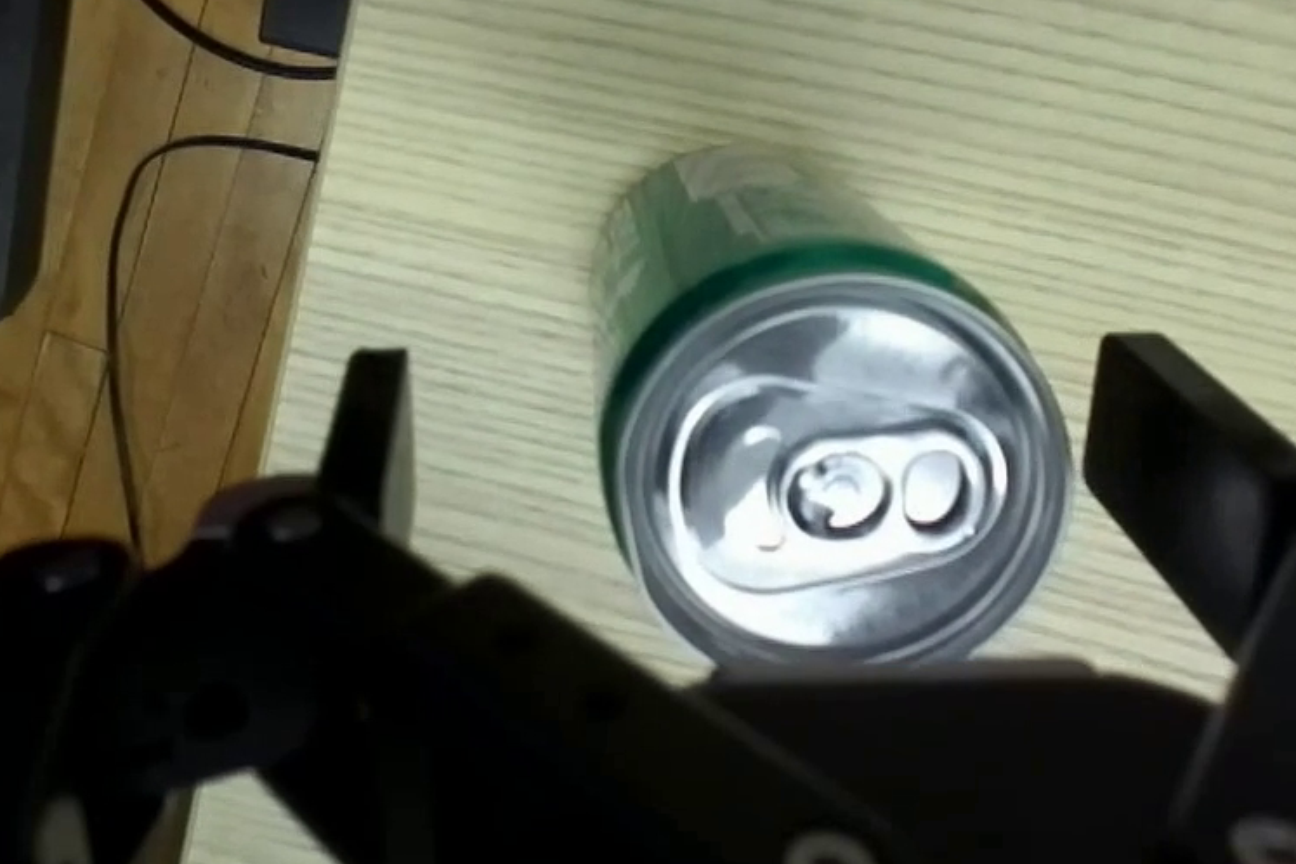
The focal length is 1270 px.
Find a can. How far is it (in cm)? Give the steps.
Location: (838, 464)
Edges: (601, 415), (1050, 392)
Size in pixels = sqrt((1050 - 601)^2 + (415 - 392)^2) = 450 px
True size: about 5.4 cm
Distance from the camera = focal length * true size / size in pixels = 1270 * 5.4 / 450 = 15.2 cm
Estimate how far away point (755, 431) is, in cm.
15.4
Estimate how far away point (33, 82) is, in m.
0.236
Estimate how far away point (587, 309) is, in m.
0.258
